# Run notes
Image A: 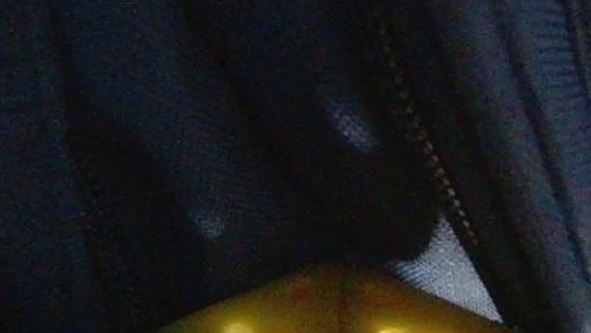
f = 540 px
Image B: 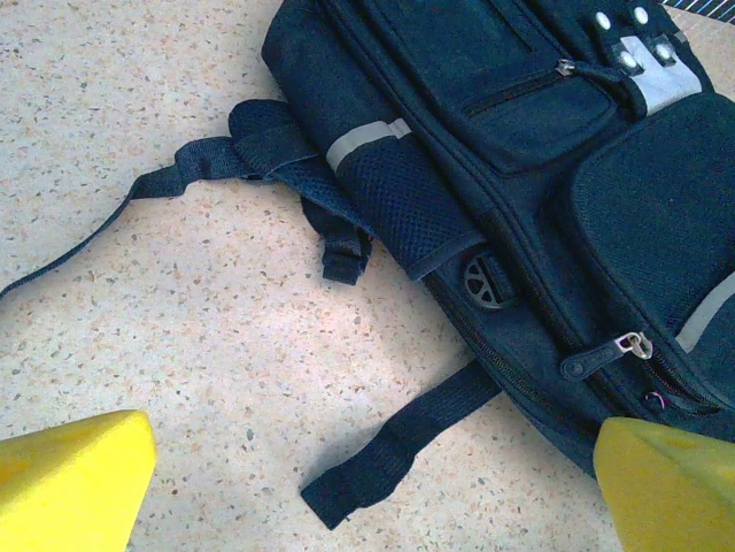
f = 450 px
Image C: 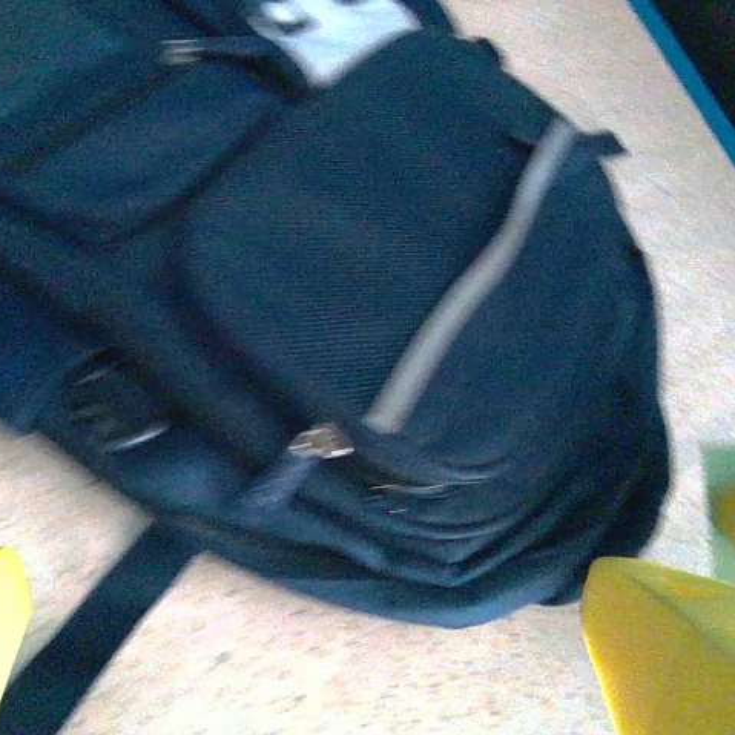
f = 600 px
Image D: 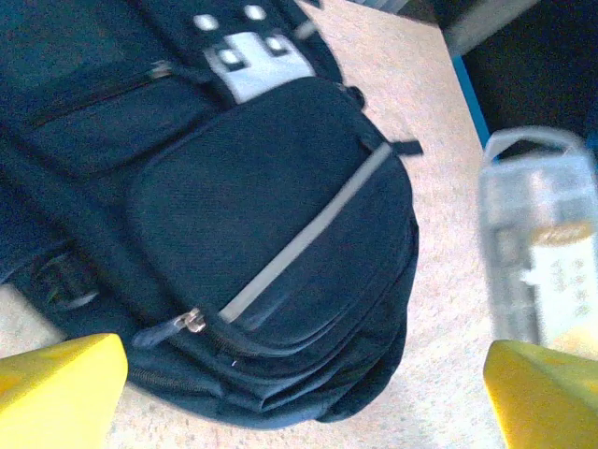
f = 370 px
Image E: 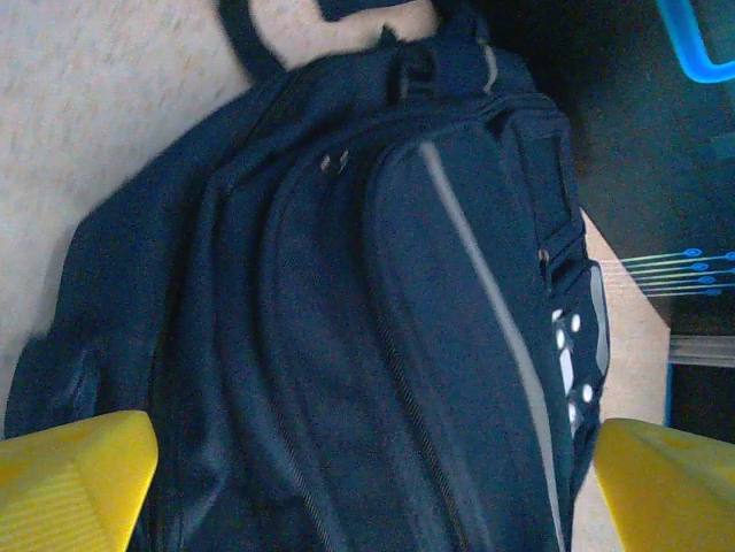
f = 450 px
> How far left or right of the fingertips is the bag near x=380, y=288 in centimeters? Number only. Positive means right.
0.2
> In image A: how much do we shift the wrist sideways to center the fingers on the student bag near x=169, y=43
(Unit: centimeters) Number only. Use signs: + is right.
-2.4
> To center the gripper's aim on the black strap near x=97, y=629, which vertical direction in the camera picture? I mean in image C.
down
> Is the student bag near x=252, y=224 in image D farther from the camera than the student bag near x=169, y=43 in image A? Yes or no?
yes
